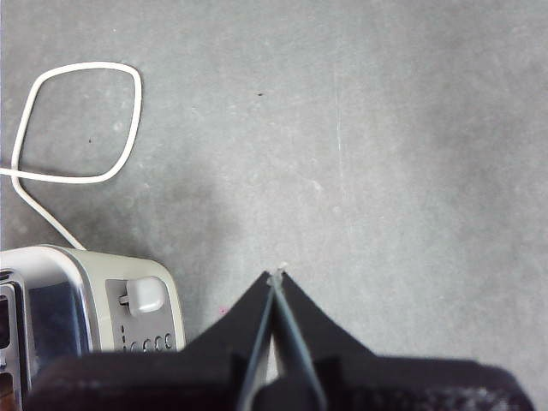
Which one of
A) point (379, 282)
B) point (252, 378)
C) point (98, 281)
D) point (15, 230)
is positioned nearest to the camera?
point (252, 378)

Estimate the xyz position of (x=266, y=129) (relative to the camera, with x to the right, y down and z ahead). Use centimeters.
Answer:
(-1.7, -9.2, 47.2)

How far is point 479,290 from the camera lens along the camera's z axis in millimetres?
402

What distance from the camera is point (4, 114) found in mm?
531

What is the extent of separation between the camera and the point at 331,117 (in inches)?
18.23

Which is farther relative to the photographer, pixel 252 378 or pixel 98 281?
pixel 98 281

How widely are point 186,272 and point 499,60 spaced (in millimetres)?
438

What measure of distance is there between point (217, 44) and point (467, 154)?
0.336 metres

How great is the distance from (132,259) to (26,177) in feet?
0.734

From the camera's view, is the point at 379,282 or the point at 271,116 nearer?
the point at 379,282

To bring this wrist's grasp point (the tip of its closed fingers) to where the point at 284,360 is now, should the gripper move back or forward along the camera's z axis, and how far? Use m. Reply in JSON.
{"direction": "back", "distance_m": 0.027}

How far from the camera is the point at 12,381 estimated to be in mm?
260

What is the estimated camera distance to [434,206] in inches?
16.73

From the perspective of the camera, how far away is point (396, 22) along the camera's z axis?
0.476 metres

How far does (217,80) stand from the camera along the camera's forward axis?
1.627 ft

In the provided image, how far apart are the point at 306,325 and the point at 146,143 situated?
45.0cm

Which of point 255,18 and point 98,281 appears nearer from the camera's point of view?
point 98,281

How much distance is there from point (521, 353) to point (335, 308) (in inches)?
7.38

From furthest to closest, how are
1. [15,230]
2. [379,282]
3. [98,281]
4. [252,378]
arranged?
[15,230], [379,282], [98,281], [252,378]

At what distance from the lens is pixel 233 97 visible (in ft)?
1.600

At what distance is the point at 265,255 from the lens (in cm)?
44.1

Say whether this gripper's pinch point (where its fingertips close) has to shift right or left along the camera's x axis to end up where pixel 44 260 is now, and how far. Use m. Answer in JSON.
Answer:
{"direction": "left", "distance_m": 0.169}

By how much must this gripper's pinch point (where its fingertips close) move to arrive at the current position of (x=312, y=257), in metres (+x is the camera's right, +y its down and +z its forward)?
(0.035, 0.034, 0.299)

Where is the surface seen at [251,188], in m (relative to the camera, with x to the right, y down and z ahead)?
(-0.035, -0.019, 0.460)

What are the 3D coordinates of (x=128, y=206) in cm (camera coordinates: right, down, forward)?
(-18.7, 0.3, 47.7)

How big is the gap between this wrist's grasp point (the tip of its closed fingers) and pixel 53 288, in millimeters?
214

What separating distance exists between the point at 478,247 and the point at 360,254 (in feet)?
0.402
